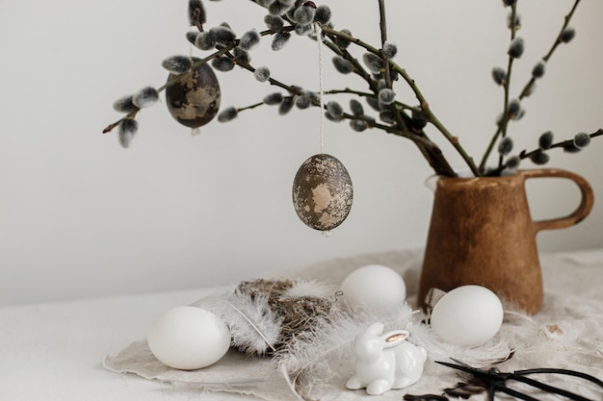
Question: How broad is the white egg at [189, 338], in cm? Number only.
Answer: 4.4

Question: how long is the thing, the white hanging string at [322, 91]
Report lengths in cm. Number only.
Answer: 14.6

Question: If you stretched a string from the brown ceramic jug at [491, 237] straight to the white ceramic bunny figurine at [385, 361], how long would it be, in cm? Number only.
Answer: 17.8

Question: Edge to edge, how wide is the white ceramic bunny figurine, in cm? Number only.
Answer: 4.7

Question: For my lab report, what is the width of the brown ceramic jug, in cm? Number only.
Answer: 14.8

